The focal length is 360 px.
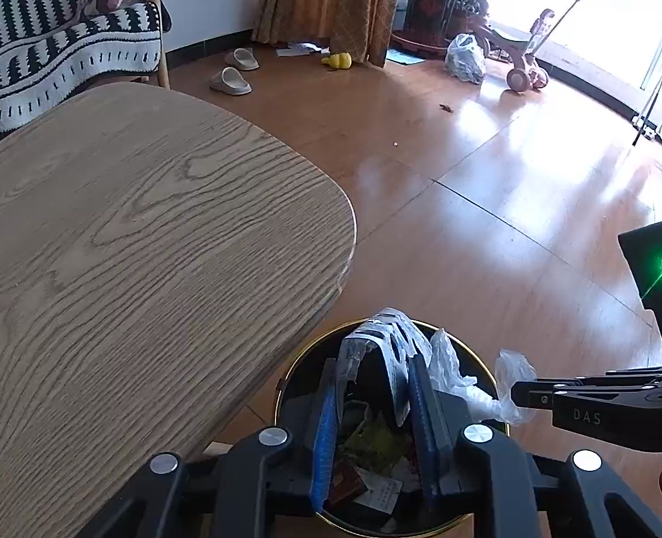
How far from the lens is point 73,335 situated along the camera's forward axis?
163 millimetres

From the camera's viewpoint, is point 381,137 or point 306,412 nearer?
point 306,412

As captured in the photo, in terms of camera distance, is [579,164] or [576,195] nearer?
[576,195]

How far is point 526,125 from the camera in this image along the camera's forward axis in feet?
4.700

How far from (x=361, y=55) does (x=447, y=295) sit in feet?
4.805

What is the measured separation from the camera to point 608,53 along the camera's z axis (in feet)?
6.066

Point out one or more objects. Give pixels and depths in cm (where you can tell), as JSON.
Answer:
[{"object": "toy scooter", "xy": [520, 57], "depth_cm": 171.0}, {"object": "bag", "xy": [513, 373], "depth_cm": 23.7}, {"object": "striped sofa", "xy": [19, 57]}, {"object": "wooden table", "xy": [76, 273], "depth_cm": 19.0}, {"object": "silver blister pack", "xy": [389, 347], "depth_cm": 11.5}]

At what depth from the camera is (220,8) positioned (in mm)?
1591

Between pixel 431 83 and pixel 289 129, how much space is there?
911mm

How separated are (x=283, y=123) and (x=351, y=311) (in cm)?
79.8

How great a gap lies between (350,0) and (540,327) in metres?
1.725

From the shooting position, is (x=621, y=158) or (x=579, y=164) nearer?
(x=579, y=164)

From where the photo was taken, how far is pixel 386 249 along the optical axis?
2.733 feet

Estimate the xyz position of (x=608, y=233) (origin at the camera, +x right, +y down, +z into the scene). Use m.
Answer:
(0.953, -0.135, 0.971)

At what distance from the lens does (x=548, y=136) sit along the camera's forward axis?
139.2cm

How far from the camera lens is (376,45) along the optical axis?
5.225 ft

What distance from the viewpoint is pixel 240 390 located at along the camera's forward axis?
15.5 cm

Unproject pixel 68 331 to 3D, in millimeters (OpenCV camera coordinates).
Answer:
(-152, 33, 164)
